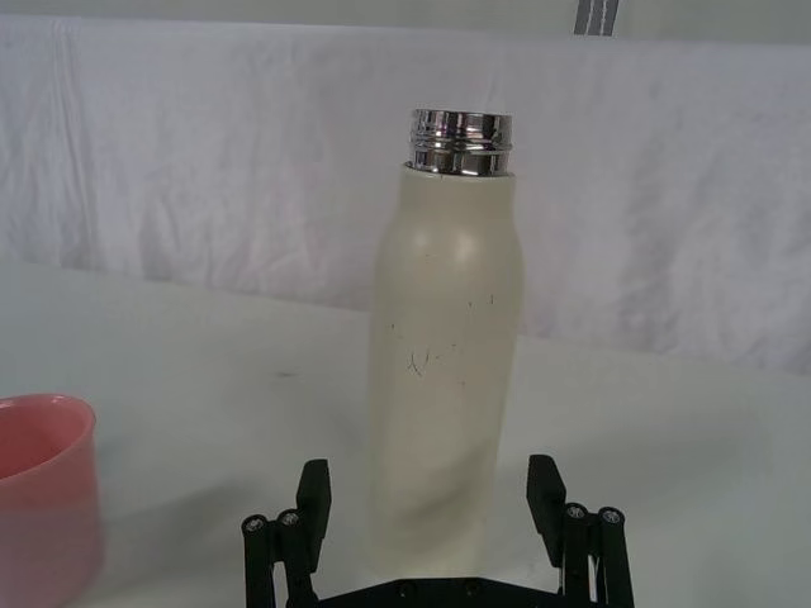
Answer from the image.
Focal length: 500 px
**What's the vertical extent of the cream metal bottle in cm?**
I'd say 22.2 cm.

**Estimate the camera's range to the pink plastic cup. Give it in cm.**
21.5 cm, roughly.

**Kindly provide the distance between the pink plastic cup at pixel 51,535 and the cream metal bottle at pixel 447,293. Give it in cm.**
It comes to 20.2 cm.

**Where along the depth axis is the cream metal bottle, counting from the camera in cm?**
Looks like 18.5 cm.

